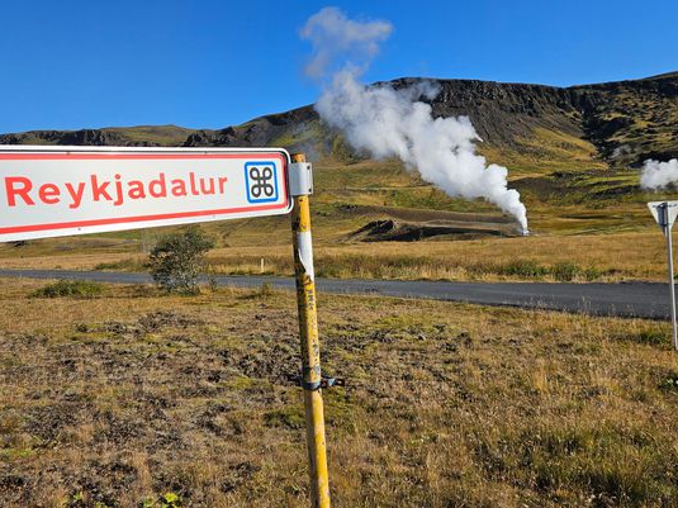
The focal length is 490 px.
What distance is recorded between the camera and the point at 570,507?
3672 millimetres

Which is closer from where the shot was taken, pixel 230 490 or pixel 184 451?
pixel 230 490

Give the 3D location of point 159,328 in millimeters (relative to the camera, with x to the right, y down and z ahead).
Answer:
(-4396, 1827, 11892)

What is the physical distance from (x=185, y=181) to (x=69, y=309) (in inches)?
618

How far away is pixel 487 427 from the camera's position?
518cm

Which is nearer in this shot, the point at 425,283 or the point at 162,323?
the point at 162,323

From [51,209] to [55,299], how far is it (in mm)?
19647

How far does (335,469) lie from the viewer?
4.43 metres

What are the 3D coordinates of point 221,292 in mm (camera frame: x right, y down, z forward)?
(-4788, 1545, 19844)

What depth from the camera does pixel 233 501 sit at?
13.0 ft

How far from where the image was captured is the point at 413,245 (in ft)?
176

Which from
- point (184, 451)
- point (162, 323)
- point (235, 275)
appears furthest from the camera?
point (235, 275)

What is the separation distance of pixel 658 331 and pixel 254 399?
811 cm

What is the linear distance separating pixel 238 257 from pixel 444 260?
20354mm

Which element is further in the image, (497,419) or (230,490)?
(497,419)

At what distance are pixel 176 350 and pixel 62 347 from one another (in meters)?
2.51

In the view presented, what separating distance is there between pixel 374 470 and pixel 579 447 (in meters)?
1.91

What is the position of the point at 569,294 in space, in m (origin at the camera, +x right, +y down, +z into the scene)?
(7.55, 1.33, 16.38)

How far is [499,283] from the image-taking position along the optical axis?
67.2 ft

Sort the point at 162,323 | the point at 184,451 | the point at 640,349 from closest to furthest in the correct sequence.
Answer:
the point at 184,451, the point at 640,349, the point at 162,323

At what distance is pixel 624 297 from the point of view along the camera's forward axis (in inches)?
603

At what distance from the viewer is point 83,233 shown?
1.83 m

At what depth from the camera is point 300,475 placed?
4413 millimetres
